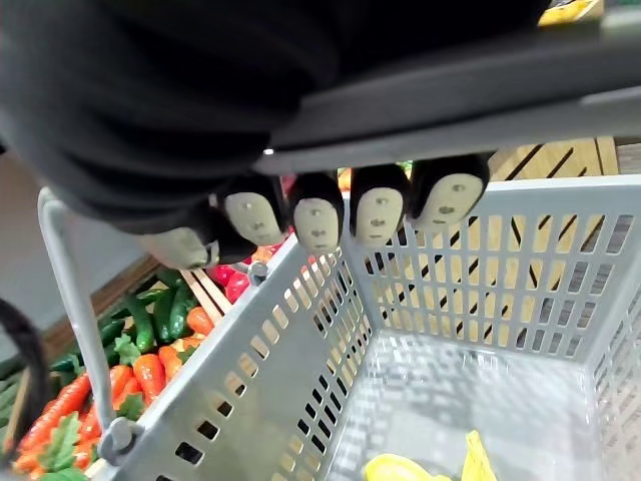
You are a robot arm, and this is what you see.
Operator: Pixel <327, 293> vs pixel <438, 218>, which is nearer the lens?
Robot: pixel <438, 218>
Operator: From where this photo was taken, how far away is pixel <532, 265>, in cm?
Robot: about 25.8 centimeters
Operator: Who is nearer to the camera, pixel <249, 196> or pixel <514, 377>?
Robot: pixel <249, 196>
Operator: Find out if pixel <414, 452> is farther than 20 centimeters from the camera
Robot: yes
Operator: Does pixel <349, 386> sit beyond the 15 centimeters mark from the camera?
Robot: yes
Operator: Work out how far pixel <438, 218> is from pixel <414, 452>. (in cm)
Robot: about 29.0 centimeters
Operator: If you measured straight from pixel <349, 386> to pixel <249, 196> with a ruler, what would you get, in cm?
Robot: about 29.3 centimeters
